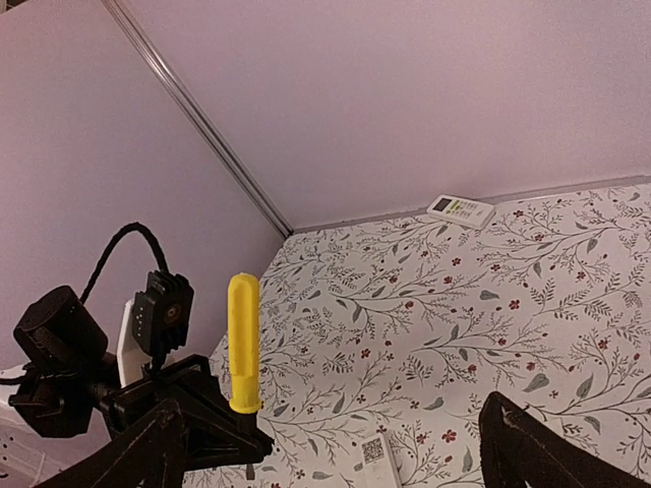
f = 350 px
Give me the range from the camera to the spot at (201, 247). Reply in plain English. Estimated at 31.9 inches.
closer to camera: the spot at (249, 13) or the spot at (519, 89)? Reply in plain English. The spot at (519, 89) is nearer.
Could you estimate how far the broader white remote @ (461, 209) is from the camera? Reply in plain English. Depth: 24.5 inches.
Which is farther out, the spot at (93, 391) or the spot at (300, 287)? Reply in plain English. The spot at (300, 287) is deeper.
Which one is farther, camera-wise: the spot at (263, 254) or the spot at (157, 25)? Reply in plain English. The spot at (263, 254) is the farther one.
Q: distance between the spot at (157, 25) and the broader white remote @ (461, 209)? Reply in plain English. Just about 31.6 inches.
